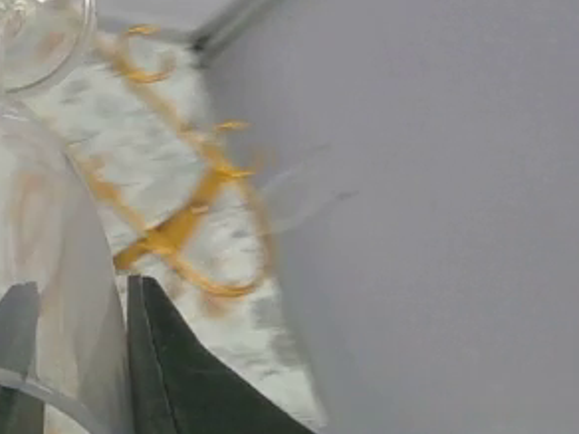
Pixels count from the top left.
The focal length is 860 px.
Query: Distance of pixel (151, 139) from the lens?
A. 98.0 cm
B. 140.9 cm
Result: A
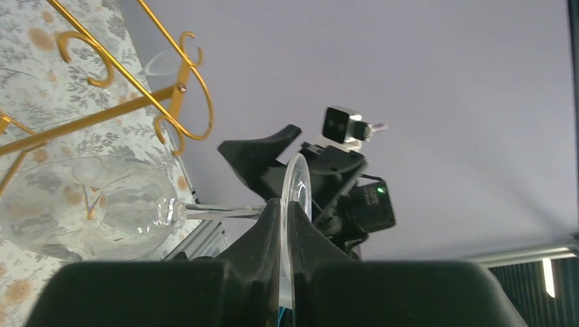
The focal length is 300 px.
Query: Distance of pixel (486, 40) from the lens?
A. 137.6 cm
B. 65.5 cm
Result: B
